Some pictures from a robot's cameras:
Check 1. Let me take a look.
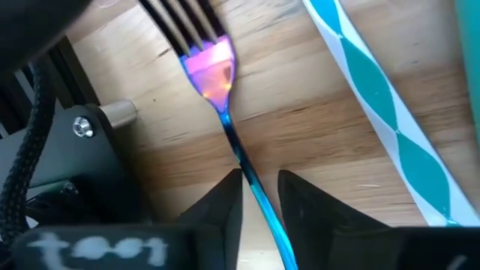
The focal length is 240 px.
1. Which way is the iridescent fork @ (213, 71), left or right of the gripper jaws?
Left.
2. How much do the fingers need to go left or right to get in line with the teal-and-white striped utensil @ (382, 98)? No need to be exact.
37 mm right.
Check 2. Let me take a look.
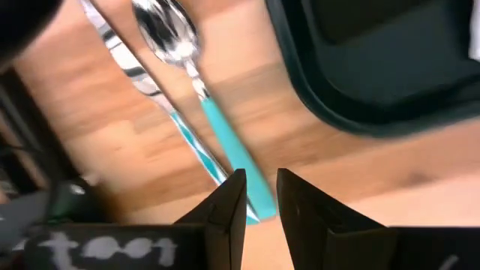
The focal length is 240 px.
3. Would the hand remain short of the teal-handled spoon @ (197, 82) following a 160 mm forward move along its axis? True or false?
False.
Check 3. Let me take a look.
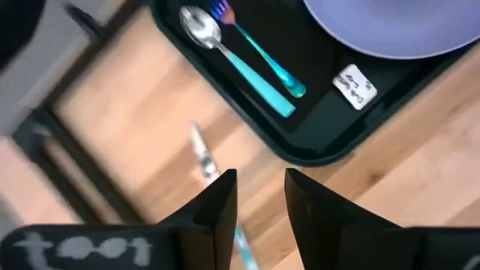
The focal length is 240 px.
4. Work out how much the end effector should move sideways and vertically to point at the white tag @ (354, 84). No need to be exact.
135 mm right; 12 mm up.
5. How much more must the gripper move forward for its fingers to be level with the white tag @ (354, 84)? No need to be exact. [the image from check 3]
~223 mm.
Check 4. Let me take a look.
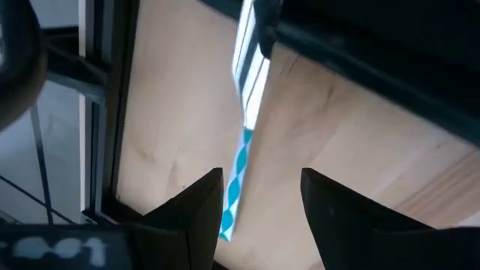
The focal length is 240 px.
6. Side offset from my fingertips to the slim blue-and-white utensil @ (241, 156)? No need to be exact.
10 mm left.
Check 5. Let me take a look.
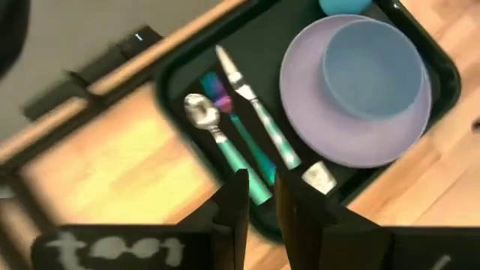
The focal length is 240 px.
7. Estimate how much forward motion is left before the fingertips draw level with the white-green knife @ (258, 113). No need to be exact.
~297 mm.
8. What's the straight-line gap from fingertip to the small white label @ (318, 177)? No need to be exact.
~314 mm.
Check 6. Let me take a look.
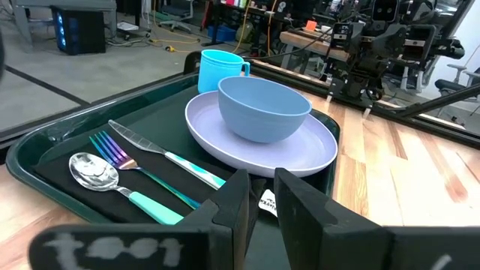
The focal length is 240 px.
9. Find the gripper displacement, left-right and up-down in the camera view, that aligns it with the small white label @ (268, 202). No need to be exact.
22 mm right; 118 mm down.
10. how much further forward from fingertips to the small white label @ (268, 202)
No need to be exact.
~150 mm.
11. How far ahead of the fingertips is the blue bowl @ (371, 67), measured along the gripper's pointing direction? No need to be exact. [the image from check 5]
~329 mm.
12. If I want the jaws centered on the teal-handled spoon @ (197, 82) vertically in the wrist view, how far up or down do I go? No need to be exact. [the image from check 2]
32 mm up.
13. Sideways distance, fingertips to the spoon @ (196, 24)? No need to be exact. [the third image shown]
75 mm left.
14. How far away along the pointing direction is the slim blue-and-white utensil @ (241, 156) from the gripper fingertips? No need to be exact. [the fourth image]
~57 mm.
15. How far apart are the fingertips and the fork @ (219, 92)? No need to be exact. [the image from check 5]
~312 mm.
